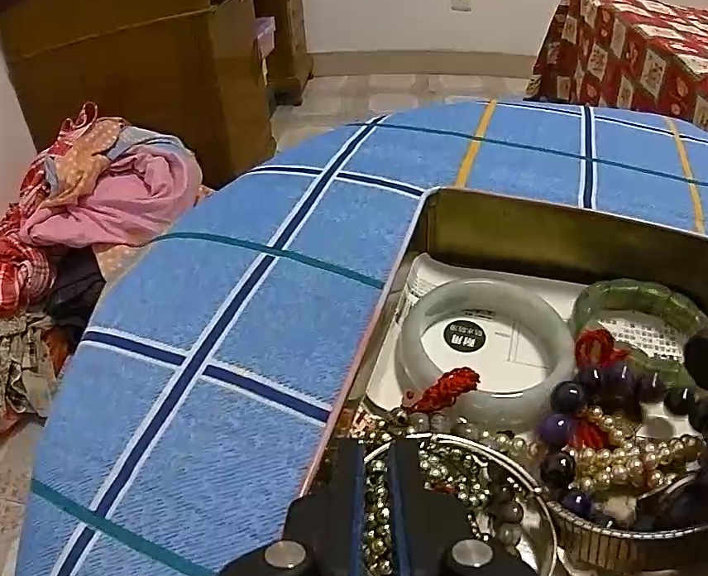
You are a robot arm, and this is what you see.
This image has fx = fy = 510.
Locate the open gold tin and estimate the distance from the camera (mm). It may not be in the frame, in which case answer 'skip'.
(571, 224), 219 mm
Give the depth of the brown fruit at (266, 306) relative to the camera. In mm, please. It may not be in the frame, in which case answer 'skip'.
skip
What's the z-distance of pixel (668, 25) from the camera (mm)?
785
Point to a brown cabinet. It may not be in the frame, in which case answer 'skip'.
(133, 59)
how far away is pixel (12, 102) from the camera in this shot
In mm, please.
1029
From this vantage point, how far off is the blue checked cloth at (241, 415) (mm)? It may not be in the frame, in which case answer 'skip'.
186
